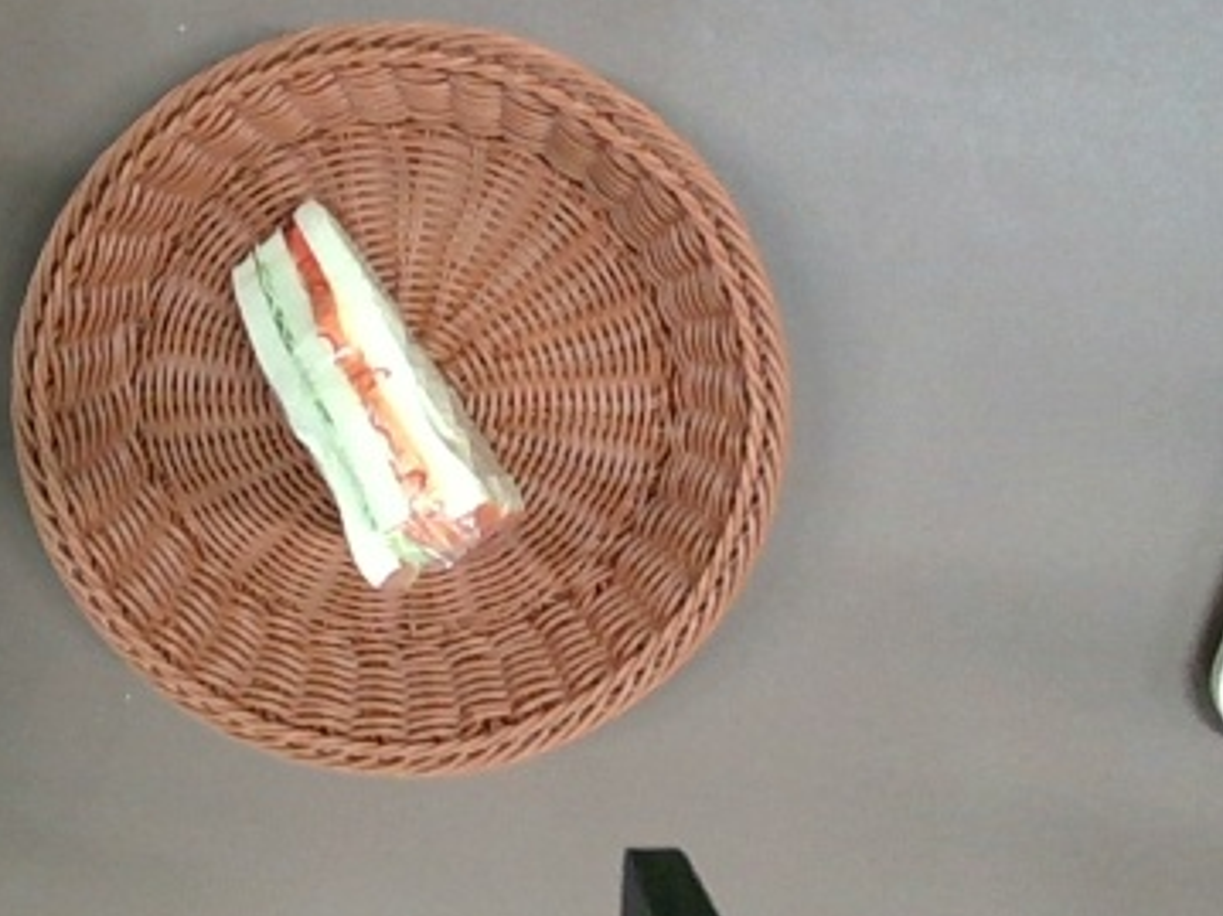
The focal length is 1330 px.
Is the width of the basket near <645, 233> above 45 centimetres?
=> no
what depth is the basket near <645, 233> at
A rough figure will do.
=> ~51 centimetres
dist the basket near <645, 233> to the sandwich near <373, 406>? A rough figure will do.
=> ~14 centimetres
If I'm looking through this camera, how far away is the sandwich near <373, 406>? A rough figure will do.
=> ~45 centimetres
